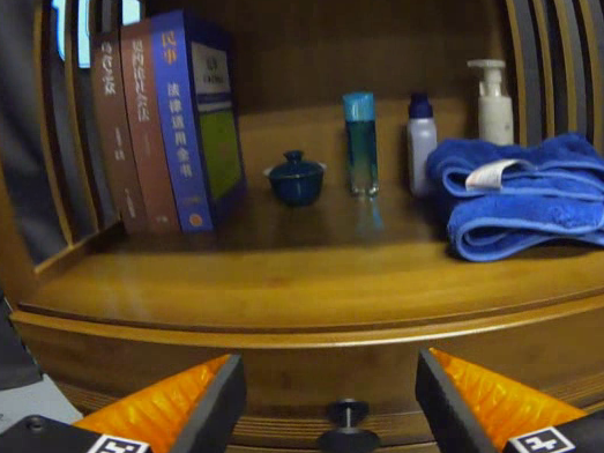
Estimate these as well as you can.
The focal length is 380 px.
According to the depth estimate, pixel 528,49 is 380 mm from the camera.
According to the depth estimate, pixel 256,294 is 252 mm from the camera.
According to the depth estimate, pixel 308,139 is 536 mm from the camera.
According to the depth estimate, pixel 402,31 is 456 mm from the camera.
